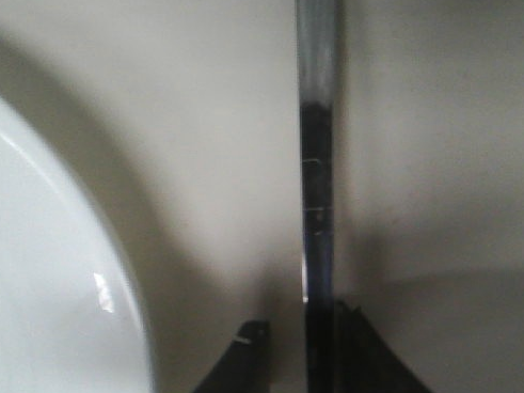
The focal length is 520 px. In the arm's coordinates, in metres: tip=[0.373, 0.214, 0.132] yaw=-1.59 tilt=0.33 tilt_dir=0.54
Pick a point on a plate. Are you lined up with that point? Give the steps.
Plate: pixel (57, 381)
Where the gripper would land: (315, 348)
Gap right in the picture ≈ -0.064 m
Gap up in the picture ≈ -0.009 m
Picture right, in the arm's axes = (cos(yaw), sin(yaw)) = (cos(-1.59), sin(-1.59)) = (-0.019, -1.000)
Picture up, in the arm's axes = (-sin(yaw), cos(yaw)) = (1.000, -0.019)
Move = gap right × picture right + gap up × picture up = -0.064 × (-0.019, -1.000) + (-0.009) × (1.000, -0.019) = (-0.008, 0.064) m
Target = tip + move = (0.373, 0.214) + (-0.008, 0.064) = (0.365, 0.278) m
Distance to move = √((-0.008)² + 0.064²) = 0.064 m
Lined up (within 0.02 m)? 0.064 ≥ 0.02, so no
